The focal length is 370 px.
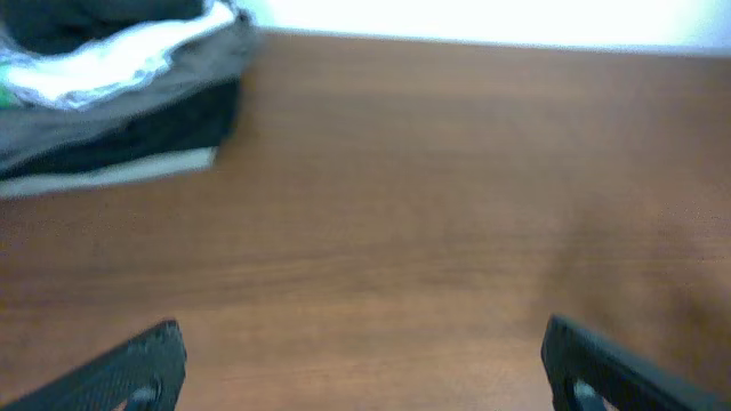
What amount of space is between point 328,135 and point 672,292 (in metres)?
0.393

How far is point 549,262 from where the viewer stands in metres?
0.368

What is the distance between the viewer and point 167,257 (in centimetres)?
32.1

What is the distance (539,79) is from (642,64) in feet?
0.748

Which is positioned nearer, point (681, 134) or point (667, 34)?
point (681, 134)

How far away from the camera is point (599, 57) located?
2.054ft

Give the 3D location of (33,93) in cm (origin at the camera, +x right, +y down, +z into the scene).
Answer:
(-25.7, -8.8, 28.4)

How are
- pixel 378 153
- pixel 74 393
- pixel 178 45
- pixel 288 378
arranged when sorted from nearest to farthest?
pixel 74 393 → pixel 288 378 → pixel 178 45 → pixel 378 153

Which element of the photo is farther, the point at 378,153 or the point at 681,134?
the point at 681,134

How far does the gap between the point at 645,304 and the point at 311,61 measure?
0.485m

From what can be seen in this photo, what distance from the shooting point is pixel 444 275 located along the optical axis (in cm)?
34.4

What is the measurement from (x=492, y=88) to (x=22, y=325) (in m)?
0.572

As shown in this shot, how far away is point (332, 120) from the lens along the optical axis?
45.0cm

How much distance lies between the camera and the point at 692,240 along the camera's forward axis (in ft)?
1.341

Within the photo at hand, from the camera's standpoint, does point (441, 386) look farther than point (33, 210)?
No

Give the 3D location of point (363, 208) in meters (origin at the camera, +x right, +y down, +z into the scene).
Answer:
(-0.003, 0.002, 0.379)

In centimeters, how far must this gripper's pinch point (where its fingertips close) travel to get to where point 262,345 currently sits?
22.2

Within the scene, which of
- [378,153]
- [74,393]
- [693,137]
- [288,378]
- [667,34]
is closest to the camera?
[74,393]

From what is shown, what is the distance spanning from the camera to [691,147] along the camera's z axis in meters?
0.509

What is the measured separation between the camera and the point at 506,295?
0.340 metres

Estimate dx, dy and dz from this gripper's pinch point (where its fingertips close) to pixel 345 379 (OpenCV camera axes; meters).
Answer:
(-0.015, 0.098, 0.186)

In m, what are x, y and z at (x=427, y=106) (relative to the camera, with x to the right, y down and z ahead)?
(0.081, -0.132, 0.490)

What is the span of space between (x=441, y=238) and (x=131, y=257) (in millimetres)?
282

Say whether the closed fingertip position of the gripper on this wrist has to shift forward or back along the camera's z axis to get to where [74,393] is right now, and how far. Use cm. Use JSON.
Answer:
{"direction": "back", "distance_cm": 3.5}

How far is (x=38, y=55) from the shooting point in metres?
0.306

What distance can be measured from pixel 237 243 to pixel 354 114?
0.721ft

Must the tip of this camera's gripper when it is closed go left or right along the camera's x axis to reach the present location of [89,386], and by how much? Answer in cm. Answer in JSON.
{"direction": "left", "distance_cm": 4.7}
